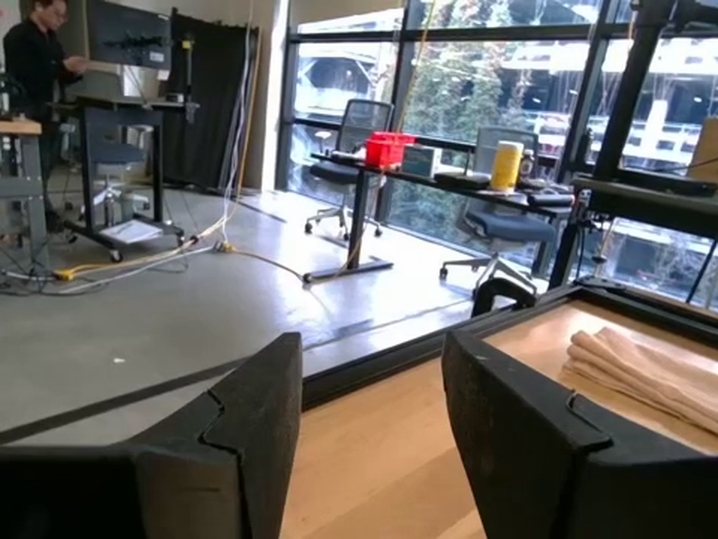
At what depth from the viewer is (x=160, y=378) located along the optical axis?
1.823m

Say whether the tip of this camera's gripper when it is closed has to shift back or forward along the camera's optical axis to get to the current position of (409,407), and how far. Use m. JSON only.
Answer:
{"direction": "forward", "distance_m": 0.320}

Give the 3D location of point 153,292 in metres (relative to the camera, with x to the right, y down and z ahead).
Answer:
(-1.127, 0.128, 2.572)

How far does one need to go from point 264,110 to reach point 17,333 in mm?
3490

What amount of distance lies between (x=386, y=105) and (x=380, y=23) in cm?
117.2

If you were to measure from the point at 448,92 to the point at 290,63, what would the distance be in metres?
1.882

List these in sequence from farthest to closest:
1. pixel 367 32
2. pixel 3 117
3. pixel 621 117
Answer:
1. pixel 367 32
2. pixel 3 117
3. pixel 621 117

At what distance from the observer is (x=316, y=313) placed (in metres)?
2.611

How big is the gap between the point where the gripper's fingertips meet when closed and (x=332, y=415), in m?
0.310

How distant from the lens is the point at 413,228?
4.191 meters

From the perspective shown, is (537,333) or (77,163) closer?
(537,333)

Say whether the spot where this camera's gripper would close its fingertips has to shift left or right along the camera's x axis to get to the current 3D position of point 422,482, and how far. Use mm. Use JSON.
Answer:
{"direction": "right", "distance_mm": 42}

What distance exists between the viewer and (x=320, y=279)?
312.1 centimetres

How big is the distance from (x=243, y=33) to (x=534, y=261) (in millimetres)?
3412

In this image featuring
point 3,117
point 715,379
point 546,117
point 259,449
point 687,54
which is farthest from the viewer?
point 546,117

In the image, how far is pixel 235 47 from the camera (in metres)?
4.555

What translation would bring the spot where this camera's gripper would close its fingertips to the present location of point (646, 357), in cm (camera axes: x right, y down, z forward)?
(32.5, 8.0, 46.1)

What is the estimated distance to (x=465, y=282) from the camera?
344.0cm

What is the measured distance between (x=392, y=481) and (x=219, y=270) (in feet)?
9.345

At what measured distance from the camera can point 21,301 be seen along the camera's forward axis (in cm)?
225.3

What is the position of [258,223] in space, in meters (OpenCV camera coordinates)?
(-0.884, -0.395, 4.175)

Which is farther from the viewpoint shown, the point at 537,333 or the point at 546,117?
the point at 546,117

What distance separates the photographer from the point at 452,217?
3.958 meters

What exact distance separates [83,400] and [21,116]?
1724mm

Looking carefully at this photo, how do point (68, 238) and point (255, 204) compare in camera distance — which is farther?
point (255, 204)

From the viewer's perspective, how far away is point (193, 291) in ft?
8.757

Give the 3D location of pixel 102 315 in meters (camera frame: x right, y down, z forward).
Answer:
(-1.235, 0.220, 2.239)
